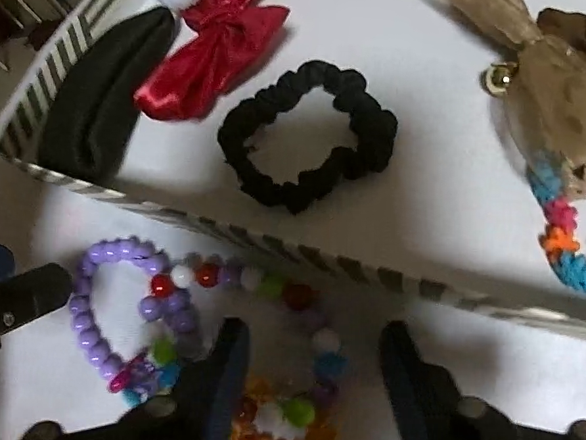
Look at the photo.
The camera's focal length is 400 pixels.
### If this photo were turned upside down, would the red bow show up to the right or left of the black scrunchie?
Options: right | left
right

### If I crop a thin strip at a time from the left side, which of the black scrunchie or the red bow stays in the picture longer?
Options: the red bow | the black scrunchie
the black scrunchie

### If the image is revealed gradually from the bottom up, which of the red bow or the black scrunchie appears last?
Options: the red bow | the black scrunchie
the red bow

